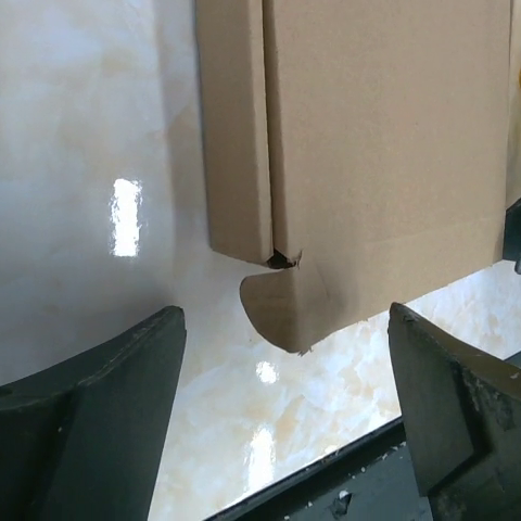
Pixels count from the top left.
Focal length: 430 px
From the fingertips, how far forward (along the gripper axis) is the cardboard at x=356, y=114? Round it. 6 cm
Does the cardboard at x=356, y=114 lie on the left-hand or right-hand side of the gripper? right
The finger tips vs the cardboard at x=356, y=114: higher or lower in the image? lower
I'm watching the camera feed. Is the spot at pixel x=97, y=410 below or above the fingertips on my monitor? below
